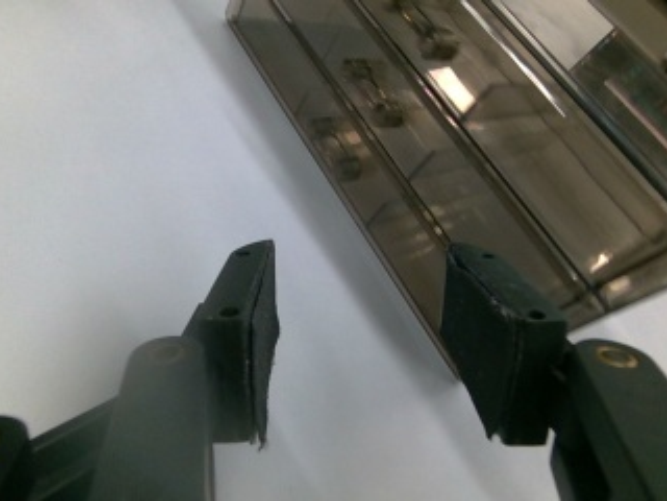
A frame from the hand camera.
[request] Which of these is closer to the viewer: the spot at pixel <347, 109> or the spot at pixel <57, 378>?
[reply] The spot at pixel <57, 378>.
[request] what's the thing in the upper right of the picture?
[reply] a set of smoky see-through plastic drawers
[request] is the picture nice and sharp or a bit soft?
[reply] a bit soft and grainy
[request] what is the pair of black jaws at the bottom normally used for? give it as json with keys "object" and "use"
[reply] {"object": "gripper jaws", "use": "grasping and holding things"}
